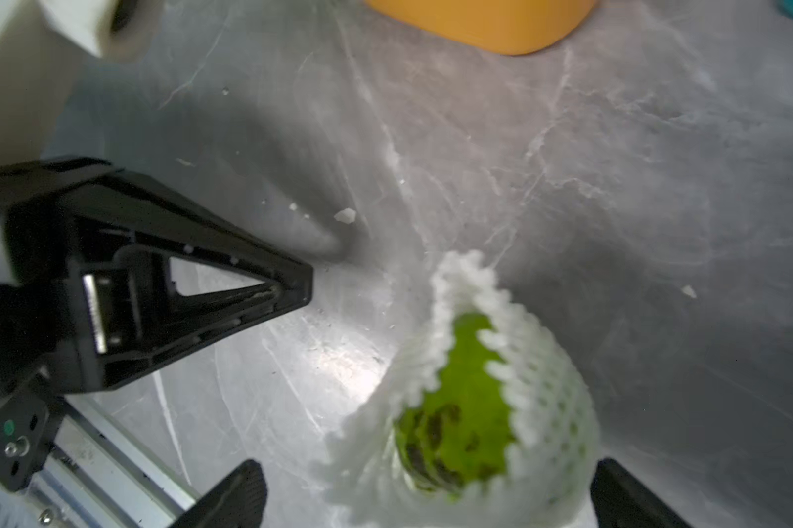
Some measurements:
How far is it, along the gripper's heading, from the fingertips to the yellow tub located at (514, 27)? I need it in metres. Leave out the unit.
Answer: 0.119
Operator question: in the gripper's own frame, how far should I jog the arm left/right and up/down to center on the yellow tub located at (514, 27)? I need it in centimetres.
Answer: 4.1 to the right / 11.9 up
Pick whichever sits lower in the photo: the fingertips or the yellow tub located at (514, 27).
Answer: the fingertips
